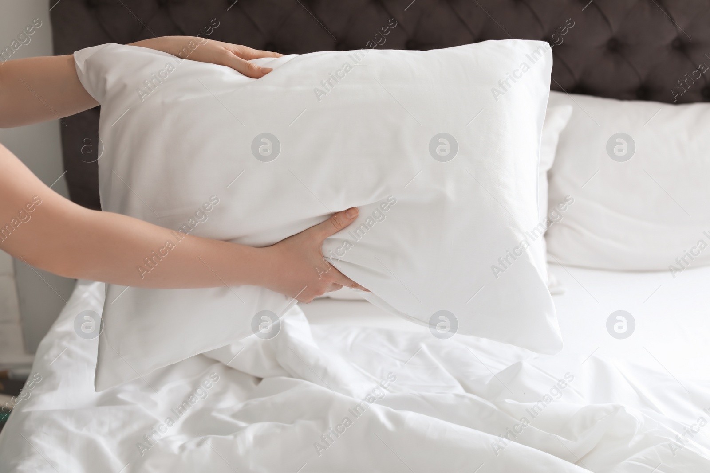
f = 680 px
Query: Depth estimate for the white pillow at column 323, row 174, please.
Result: 941 mm.
